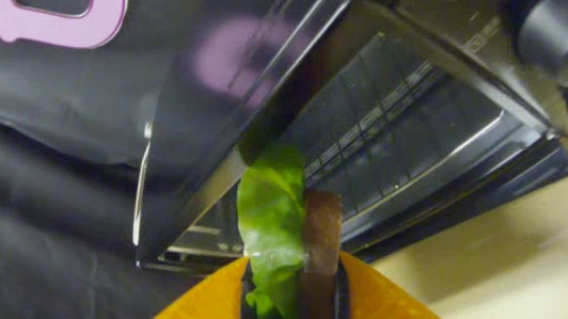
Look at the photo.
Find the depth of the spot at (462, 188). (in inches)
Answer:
8.6 in from the camera.
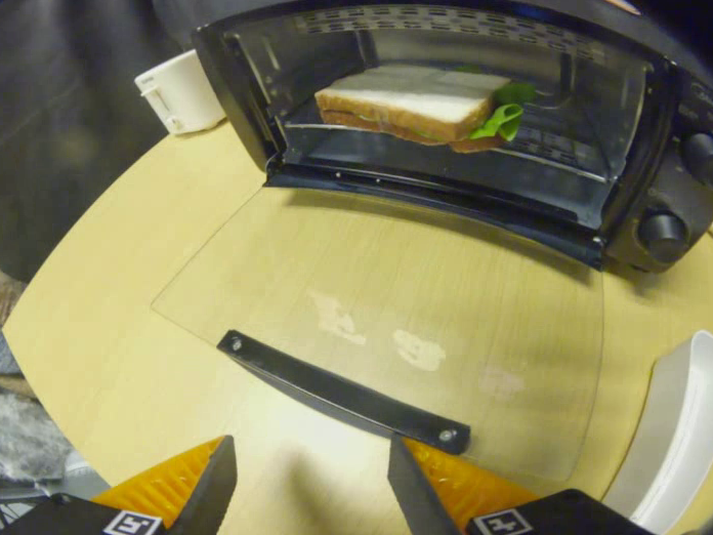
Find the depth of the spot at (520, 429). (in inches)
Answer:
6.2 in from the camera.
